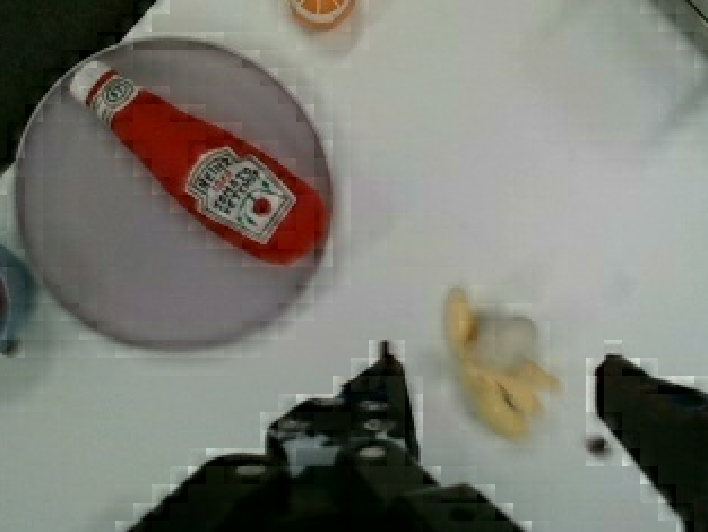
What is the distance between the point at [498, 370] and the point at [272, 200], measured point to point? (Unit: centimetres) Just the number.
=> 23
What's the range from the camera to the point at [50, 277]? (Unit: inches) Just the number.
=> 23
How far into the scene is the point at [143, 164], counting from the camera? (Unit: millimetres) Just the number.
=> 573
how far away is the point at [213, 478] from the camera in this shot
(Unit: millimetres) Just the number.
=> 101
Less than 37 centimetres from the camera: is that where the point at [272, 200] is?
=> No.
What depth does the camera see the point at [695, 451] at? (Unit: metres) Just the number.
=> 0.13
